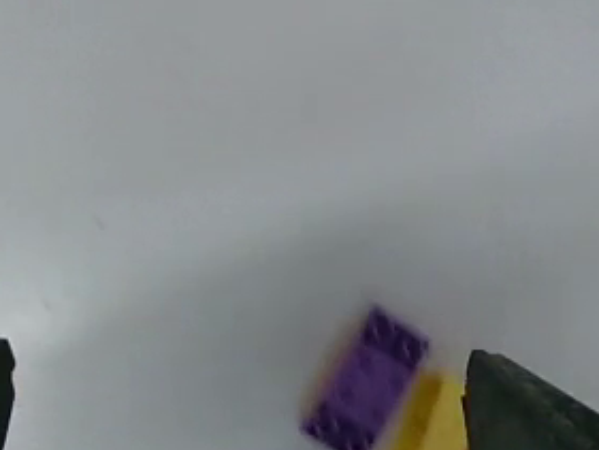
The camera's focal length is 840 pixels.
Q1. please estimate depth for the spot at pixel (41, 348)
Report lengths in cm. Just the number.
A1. 34.0

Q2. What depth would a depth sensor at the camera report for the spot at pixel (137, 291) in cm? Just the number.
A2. 35.2

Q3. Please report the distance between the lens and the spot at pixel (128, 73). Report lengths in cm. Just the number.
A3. 36.3

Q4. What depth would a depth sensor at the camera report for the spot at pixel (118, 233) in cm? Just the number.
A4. 35.3

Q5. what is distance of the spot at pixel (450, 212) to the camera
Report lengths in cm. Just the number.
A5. 38.9

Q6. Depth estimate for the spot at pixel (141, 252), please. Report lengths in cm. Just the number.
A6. 35.4

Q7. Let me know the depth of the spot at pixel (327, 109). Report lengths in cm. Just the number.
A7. 38.1

